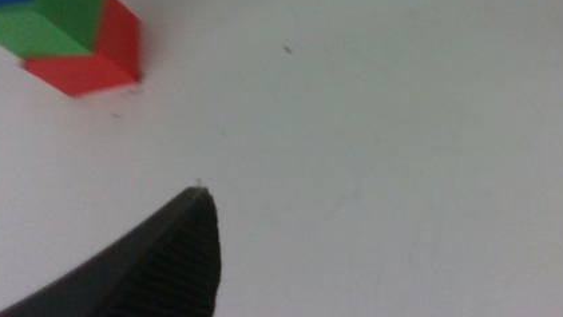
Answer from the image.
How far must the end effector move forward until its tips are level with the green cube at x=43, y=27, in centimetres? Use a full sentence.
Along the tool axis, the green cube at x=43, y=27 sits beyond the tool tip by 21.9 cm.
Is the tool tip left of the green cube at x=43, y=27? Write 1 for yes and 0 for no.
0
